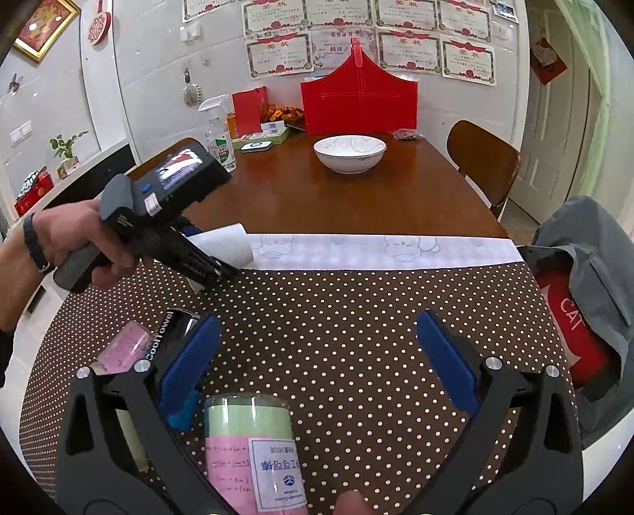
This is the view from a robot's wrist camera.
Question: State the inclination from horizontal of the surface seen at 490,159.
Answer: approx. 72°

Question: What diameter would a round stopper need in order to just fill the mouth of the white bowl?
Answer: approx. 15.1 centimeters

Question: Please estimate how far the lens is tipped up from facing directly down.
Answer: approx. 47°

